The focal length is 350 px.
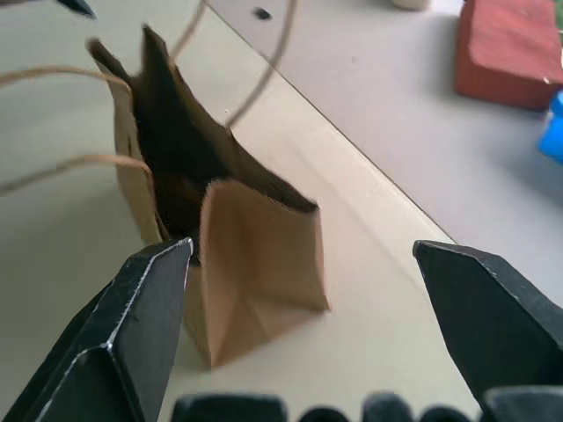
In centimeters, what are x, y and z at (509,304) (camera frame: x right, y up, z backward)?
(4.5, -1.8, -6.6)

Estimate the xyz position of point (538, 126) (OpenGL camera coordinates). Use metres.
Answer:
(0.291, 0.094, -0.381)

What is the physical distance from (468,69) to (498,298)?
0.412m

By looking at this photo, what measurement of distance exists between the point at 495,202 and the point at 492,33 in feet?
0.777

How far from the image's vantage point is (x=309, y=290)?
237 millimetres

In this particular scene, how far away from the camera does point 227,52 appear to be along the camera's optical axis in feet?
1.461

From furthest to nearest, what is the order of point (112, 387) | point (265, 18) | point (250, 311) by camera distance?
point (265, 18) → point (250, 311) → point (112, 387)

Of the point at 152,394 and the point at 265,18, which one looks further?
the point at 265,18

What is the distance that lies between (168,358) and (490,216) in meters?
0.316

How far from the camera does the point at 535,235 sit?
0.296 metres

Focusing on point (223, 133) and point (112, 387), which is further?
point (223, 133)

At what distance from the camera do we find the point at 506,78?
0.385m

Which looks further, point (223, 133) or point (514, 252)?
point (514, 252)

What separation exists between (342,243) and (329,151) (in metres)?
0.109

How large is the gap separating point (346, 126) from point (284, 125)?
2.63 inches

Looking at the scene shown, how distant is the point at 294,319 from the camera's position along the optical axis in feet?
0.811

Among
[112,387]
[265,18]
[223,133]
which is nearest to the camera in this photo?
[112,387]

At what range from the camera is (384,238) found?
0.292 m

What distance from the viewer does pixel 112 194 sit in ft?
0.993

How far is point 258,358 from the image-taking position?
9.10 inches

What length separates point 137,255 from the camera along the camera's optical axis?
8.0 centimetres

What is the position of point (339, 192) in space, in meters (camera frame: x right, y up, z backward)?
(0.058, 0.017, -0.322)

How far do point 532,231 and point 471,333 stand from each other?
28.5cm
